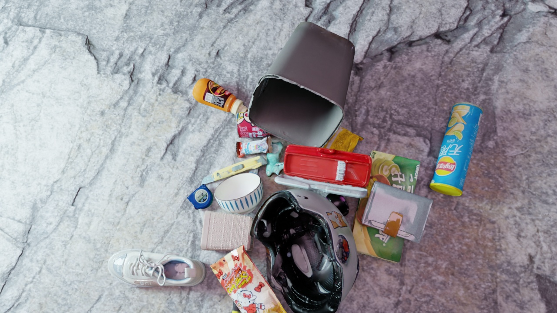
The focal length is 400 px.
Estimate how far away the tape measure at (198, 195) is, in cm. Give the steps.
Edges: (193, 205), (210, 191)
Real span ≈ 5.6 cm
Span in pixels = √((210 - 193)² + (205 - 191)²) = 22 px
Depth = focal length · real span / span in pixels = 400 · 5.6 / 22 = 101.8 cm
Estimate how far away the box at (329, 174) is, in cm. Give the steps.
Edges: (283, 163), (369, 178)
Real span ≈ 19.2 cm
Span in pixels = √((369 - 283)² + (178 - 163)²) = 87 px
Depth = focal length · real span / span in pixels = 400 · 19.2 / 87 = 88.3 cm
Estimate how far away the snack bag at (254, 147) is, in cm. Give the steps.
Edges: (236, 149), (271, 143)
Real span ≈ 9.1 cm
Span in pixels = √((271 - 236)² + (149 - 143)²) = 36 px
Depth = focal length · real span / span in pixels = 400 · 9.1 / 36 = 101.1 cm
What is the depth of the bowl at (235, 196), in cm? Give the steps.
Edges: (214, 192), (263, 192)
Real span ≈ 11.7 cm
Span in pixels = 263 - 214 = 49 px
Depth = focal length · real span / span in pixels = 400 · 11.7 / 49 = 95.5 cm
